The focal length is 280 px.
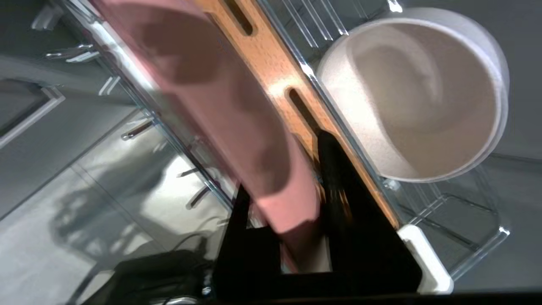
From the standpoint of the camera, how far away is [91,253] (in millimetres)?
778

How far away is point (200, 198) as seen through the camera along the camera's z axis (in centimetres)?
82.7

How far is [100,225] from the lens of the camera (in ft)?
2.559

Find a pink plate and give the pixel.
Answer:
[220,110]

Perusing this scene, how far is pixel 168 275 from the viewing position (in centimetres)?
64.7

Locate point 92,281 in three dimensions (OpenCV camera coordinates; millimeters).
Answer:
(-510, 359, 780)

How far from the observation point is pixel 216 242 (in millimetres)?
837

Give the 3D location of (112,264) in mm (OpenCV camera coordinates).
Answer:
(-459, 313, 790)

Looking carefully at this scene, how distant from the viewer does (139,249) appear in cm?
79.9

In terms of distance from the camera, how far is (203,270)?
2.068ft

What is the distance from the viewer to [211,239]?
32.49 inches
